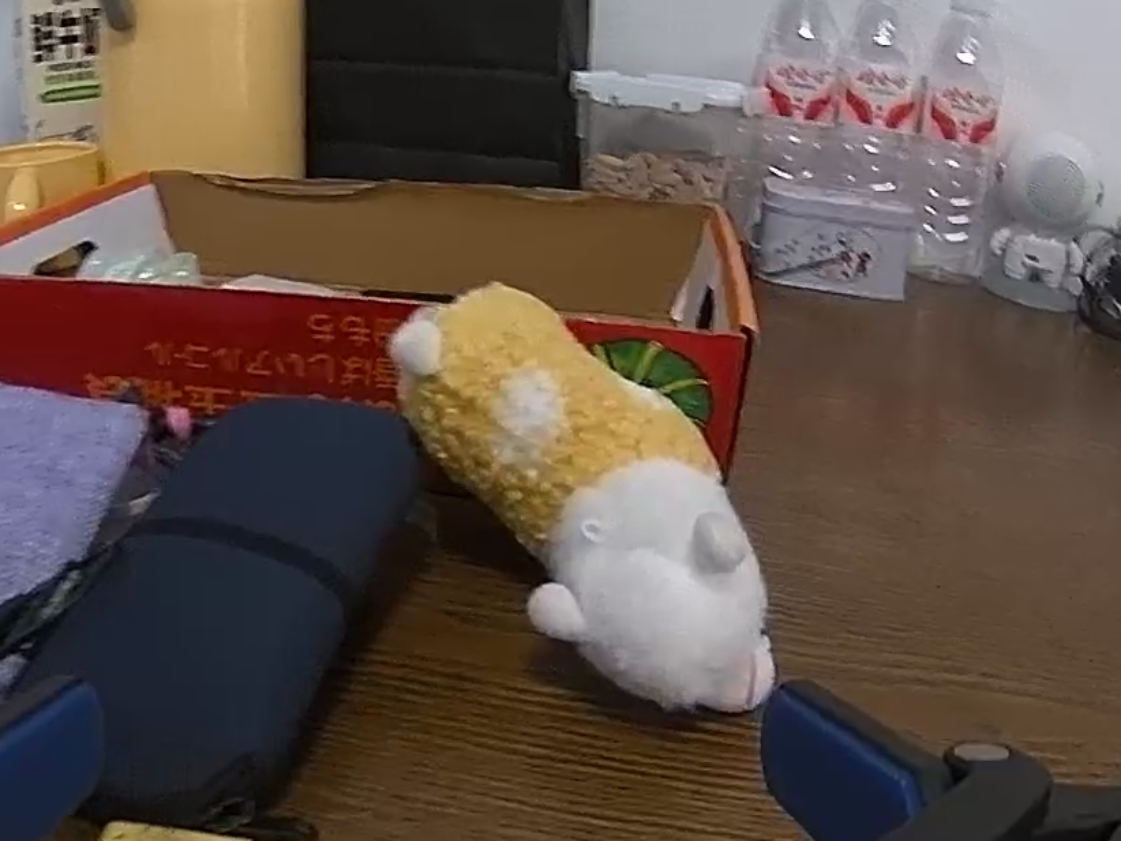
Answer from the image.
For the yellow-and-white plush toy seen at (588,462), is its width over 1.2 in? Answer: yes
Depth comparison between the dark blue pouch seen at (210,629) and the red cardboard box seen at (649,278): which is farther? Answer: red cardboard box
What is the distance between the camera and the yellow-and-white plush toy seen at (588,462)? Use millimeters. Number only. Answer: 267
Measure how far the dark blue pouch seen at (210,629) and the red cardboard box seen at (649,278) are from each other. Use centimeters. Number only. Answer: 37.4
